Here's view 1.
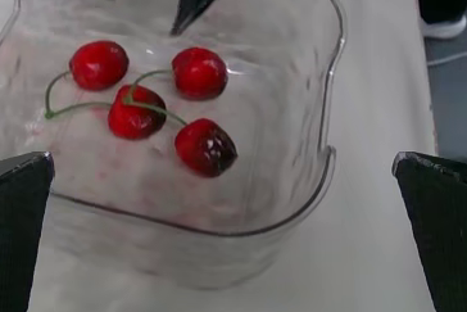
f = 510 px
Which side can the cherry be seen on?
Left
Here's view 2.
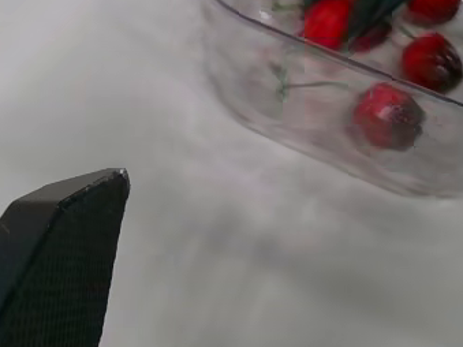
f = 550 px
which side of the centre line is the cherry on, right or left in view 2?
Right
